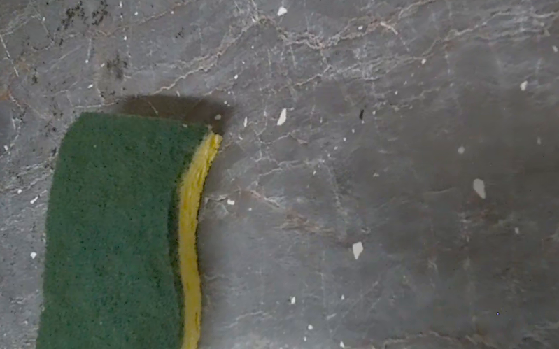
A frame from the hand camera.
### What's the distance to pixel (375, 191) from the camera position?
0.180 m

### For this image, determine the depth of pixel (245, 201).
0.204 m

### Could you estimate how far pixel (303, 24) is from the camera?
0.205 m

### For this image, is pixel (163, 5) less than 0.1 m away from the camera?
no

